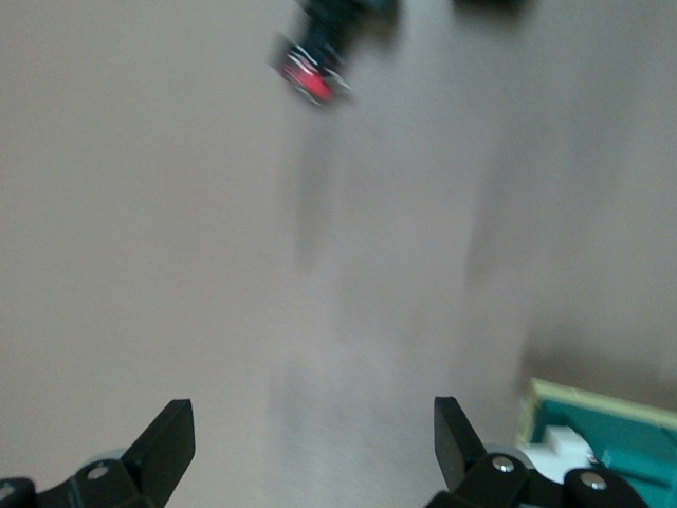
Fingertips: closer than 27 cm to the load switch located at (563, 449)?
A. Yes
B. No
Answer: A.
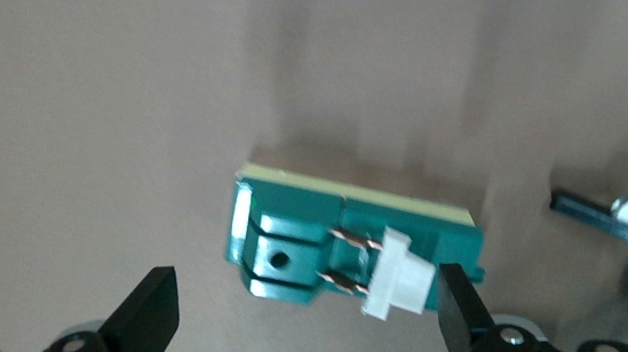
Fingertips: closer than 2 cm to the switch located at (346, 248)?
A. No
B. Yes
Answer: A.
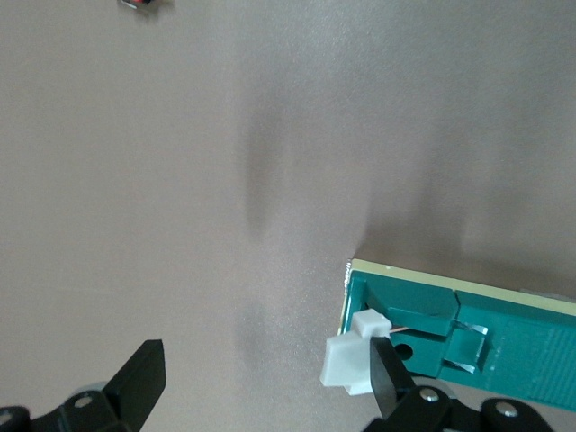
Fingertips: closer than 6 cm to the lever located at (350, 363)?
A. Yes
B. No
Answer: A.
